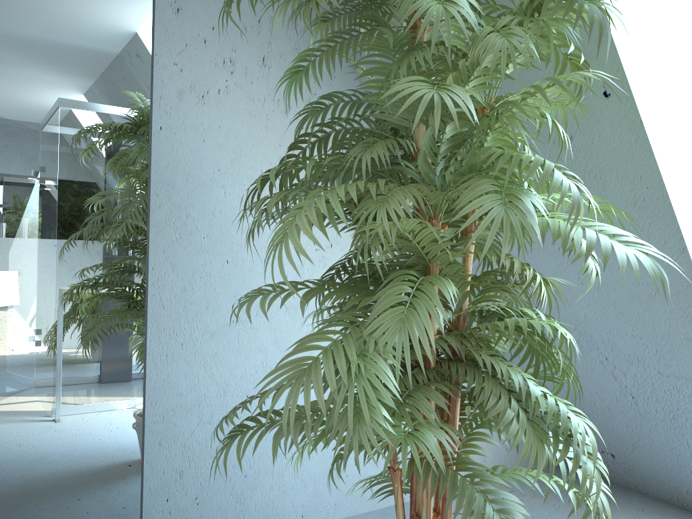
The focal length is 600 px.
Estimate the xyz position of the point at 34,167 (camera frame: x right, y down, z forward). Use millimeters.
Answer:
(-985, -291, 1893)

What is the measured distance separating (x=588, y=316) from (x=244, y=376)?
54.5 inches

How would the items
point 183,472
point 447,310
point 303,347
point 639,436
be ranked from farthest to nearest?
point 639,436
point 183,472
point 447,310
point 303,347

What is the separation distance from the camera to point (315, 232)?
2.44 meters

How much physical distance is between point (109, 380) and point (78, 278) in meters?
0.36

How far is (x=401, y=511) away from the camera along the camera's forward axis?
140 cm

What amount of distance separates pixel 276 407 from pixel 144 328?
1.99 ft

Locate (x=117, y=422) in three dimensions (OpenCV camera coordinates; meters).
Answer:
(-0.78, 0.55, 2.05)

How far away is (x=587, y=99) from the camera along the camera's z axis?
1828 millimetres

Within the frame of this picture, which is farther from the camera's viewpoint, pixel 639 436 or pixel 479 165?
pixel 639 436

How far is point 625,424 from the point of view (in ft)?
8.73

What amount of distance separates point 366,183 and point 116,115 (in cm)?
122

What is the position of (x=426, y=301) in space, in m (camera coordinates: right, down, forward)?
(0.15, 0.08, 1.12)

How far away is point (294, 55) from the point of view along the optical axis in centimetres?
238

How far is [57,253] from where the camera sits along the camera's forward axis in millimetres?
1936

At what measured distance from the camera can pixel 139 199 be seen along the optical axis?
207 cm

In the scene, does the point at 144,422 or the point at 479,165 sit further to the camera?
the point at 144,422

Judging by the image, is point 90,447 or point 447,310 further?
point 90,447

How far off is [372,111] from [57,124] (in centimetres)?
104

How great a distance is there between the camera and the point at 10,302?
1.86m

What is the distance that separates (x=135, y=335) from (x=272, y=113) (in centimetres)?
97

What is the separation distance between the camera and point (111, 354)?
203cm

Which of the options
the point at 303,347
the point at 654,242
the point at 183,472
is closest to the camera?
the point at 303,347
